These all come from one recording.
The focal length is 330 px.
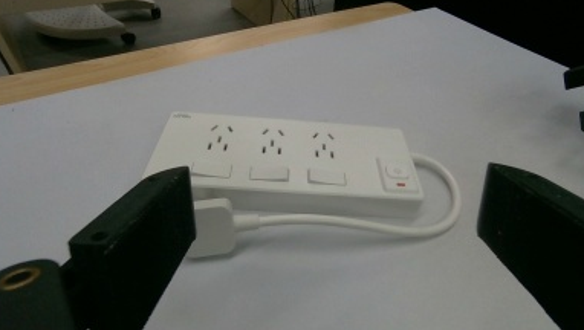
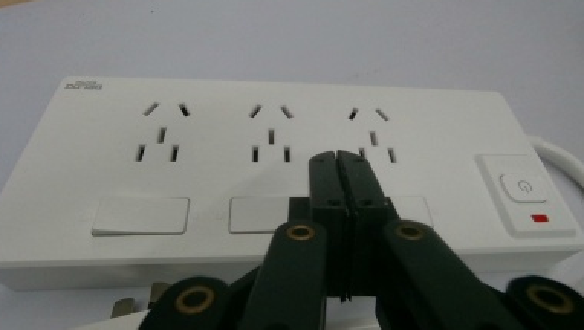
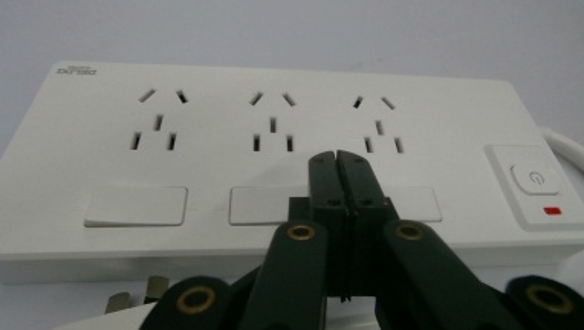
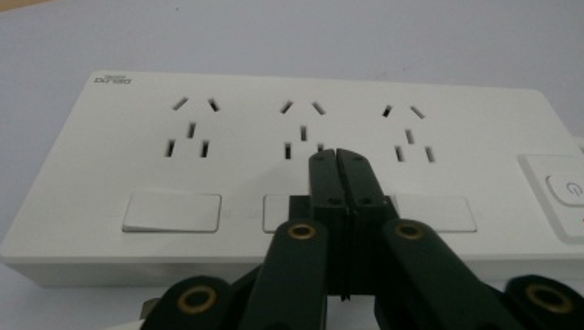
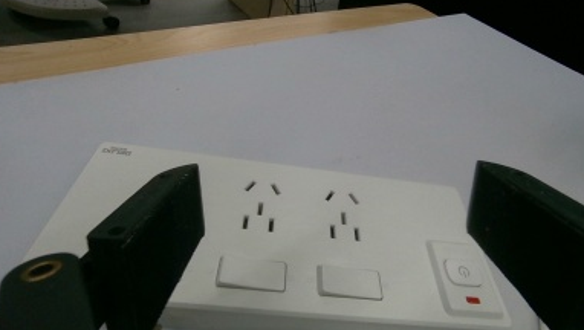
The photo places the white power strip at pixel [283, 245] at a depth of 158mm.
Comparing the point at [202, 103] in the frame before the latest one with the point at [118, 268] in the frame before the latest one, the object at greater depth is the point at [202, 103] in the frame before the latest one.
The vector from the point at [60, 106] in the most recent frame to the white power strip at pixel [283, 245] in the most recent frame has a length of 196mm.
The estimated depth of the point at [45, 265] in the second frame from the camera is 104mm.
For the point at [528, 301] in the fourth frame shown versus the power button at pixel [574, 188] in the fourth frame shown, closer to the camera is the point at [528, 301] in the fourth frame shown.
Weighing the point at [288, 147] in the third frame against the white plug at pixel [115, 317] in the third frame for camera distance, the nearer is the white plug at pixel [115, 317] in the third frame.
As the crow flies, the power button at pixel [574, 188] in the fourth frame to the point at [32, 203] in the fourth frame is 192mm.
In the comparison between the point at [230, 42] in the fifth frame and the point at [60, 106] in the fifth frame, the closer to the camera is the point at [60, 106] in the fifth frame.
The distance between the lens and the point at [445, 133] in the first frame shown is 350mm.
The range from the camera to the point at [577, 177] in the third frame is 162mm.
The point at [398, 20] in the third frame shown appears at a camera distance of 227mm.
